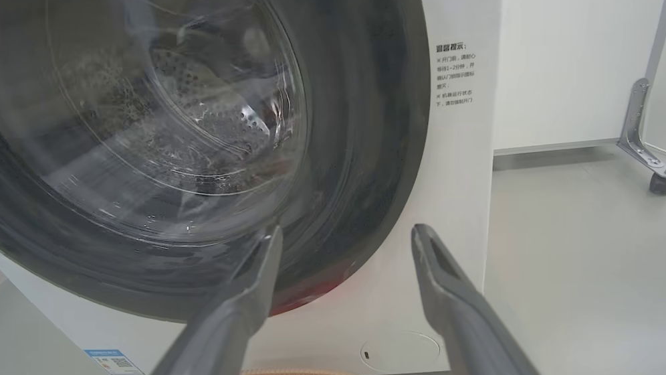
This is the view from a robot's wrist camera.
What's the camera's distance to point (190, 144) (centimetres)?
Close to 37.7 cm.
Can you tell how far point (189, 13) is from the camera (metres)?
Point (189, 13) sits about 0.313 m away.
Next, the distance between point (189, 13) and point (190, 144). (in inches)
That's roughly 5.0 in.
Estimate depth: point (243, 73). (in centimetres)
Around 33.4 cm.
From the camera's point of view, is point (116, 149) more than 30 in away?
No
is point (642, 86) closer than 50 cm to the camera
No
